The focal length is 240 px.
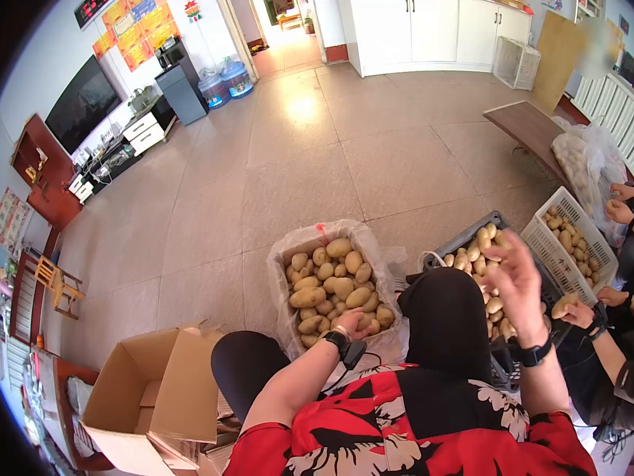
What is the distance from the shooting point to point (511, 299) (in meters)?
0.238

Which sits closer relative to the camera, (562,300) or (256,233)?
(562,300)

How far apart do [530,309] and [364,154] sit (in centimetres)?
119.4

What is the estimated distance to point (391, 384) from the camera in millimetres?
293

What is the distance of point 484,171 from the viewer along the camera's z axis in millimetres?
1046

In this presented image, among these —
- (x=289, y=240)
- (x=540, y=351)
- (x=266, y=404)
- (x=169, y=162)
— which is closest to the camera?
(x=540, y=351)

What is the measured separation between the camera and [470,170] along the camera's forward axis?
1074mm

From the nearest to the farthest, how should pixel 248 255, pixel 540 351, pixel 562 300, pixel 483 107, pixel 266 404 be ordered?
pixel 540 351 < pixel 266 404 < pixel 562 300 < pixel 248 255 < pixel 483 107

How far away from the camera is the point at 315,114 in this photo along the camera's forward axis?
1.606 meters

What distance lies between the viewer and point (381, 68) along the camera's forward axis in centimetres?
162.8

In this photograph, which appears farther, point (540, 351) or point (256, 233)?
point (256, 233)

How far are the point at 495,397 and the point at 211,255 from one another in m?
1.242

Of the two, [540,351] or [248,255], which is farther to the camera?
[248,255]

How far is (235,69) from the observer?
1.805 metres

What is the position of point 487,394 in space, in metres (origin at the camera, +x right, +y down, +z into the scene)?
(0.217, 0.206, 0.210)

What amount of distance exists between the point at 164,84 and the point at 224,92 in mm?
635

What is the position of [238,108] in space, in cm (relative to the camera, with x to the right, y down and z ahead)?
(-75.0, -118.6, 194.7)

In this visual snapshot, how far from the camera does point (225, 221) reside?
4.130 feet

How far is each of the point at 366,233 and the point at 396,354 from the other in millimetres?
416

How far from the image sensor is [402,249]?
3.114ft

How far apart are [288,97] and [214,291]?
5.470 feet

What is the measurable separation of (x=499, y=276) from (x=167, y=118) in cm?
283.8

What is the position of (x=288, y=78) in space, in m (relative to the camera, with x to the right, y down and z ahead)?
(-0.320, -1.574, 2.039)
